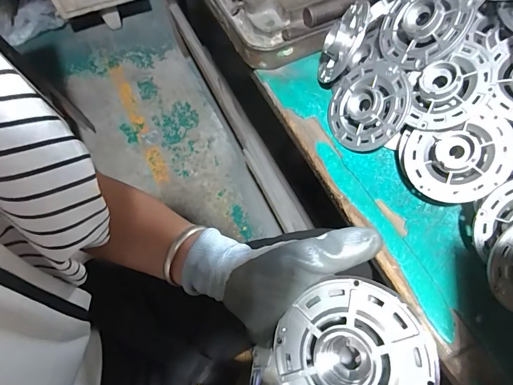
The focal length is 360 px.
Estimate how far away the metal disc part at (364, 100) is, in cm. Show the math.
Opposite edges: (369, 61), (369, 152)
Actual size ≈ 11.8 cm
Size in the image = 152 − 61 = 91 px
Depth = focal length × actual size ÷ size in the image = 360 × 11.8 ÷ 91 = 46.7 cm
